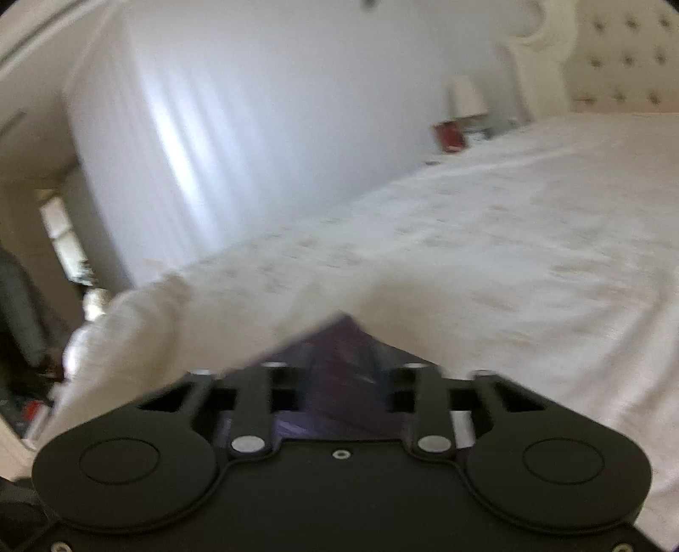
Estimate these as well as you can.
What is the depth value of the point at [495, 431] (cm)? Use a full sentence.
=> The range from the camera to the point at [495, 431] is 5.9 cm.
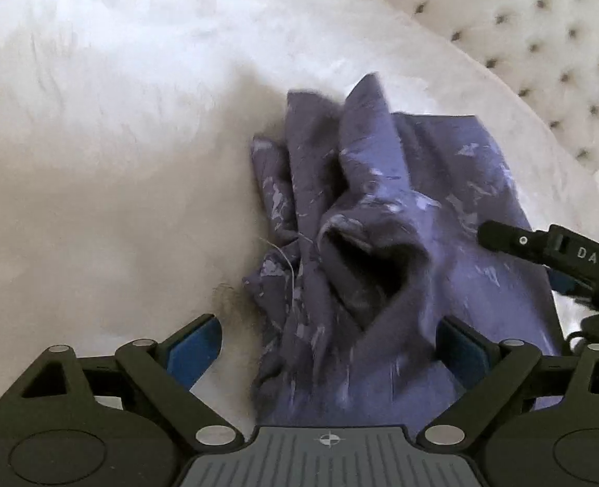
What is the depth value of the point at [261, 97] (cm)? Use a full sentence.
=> The range from the camera to the point at [261, 97] is 30.5 cm.
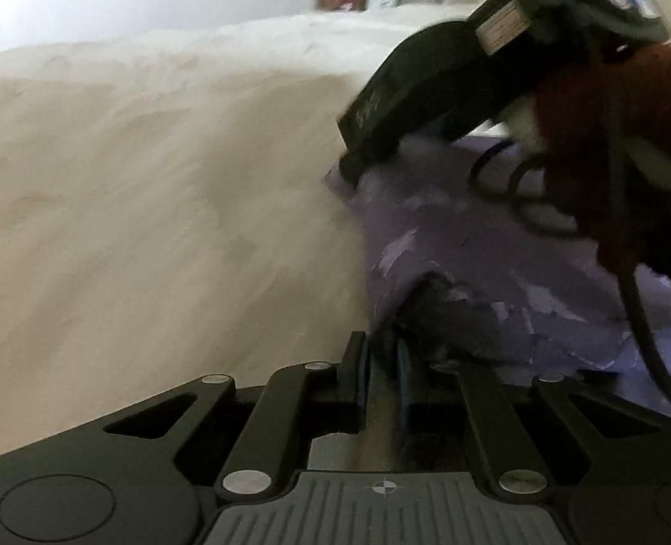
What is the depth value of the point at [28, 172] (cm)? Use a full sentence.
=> The range from the camera to the point at [28, 172] is 23.0 cm.
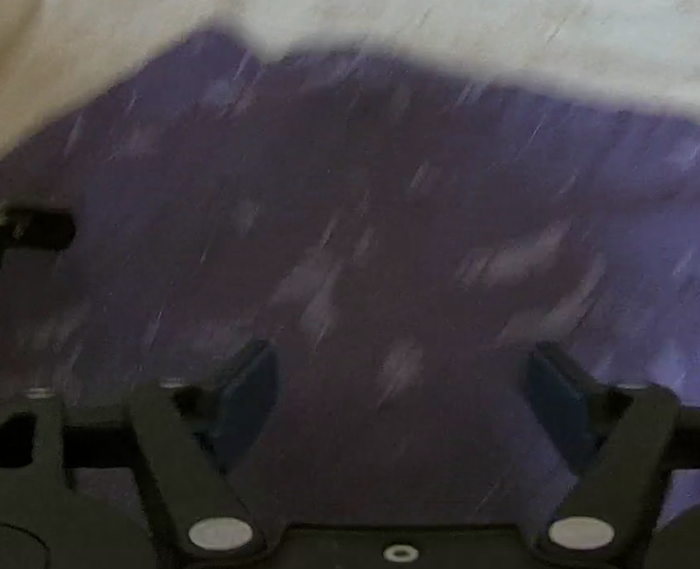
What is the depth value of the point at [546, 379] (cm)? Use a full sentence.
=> The range from the camera to the point at [546, 379] is 12.1 cm.
